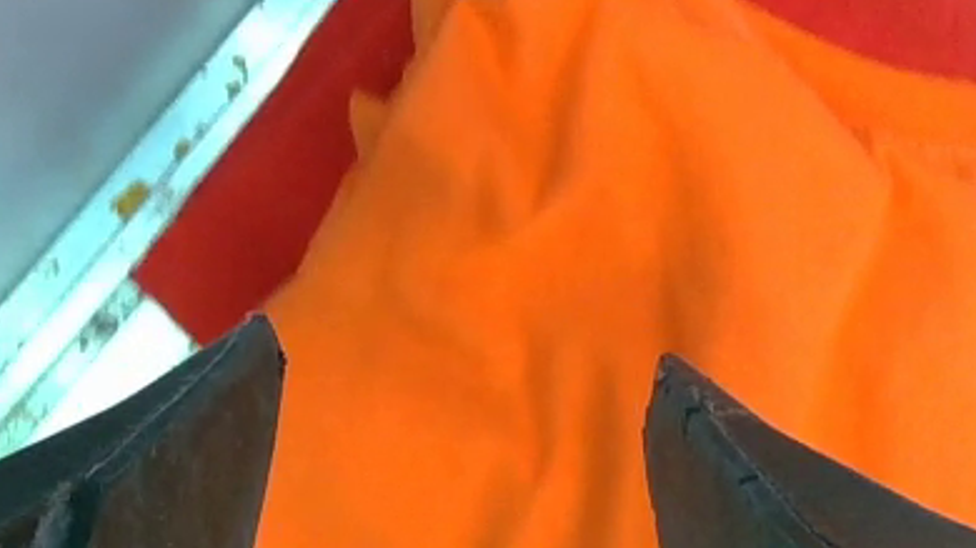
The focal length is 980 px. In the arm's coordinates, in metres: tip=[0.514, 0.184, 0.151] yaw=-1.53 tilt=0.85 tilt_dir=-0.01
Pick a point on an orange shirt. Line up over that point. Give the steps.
Orange shirt: pixel (726, 296)
Going straight down, the gripper lands at: (438, 328)
Gap right in the image ≈ 0.064 m
Gap up in the image ≈ 0.007 m
Image right, in the arm's axes = (cos(yaw), sin(yaw)) = (cos(-1.53), sin(-1.53)) = (0.041, -0.999)
Image up, in the arm's axes = (-sin(yaw), cos(yaw)) = (0.999, 0.041)
Move = gap right × image right + gap up × image up = 0.064 × (0.041, -0.999) + 0.007 × (0.999, 0.041) = (0.010, -0.064) m
Target = tip + move = (0.514, 0.184) + (0.010, -0.064) = (0.524, 0.120) m
Length of the move = √(0.010² + (-0.064)²) = 0.065 m
Lined up already (within 0.02 m)? 0.065 ≥ 0.02, so no
